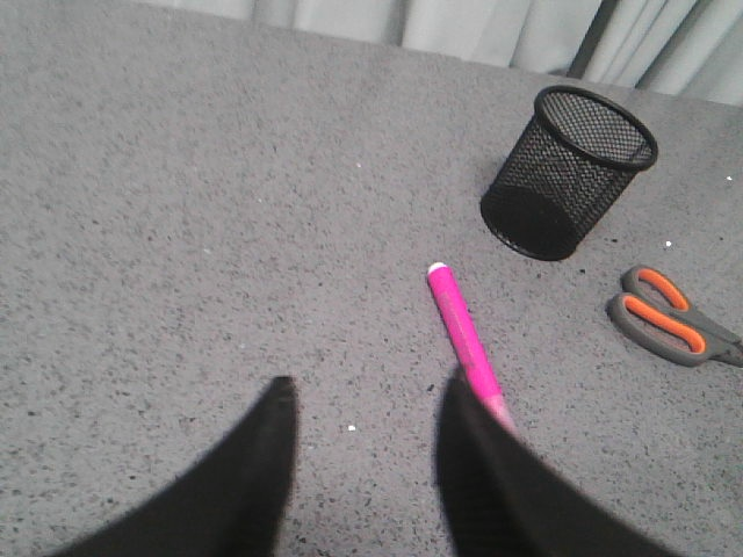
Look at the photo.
After rotating the image 180 degrees, does the pen at pixel x=449, y=301 appear to the left of the scissors at pixel x=708, y=341?

No.

If a spotlight crossed the photo starting at the left edge, would it light the scissors at pixel x=708, y=341 after or before lighting the centre?

After.

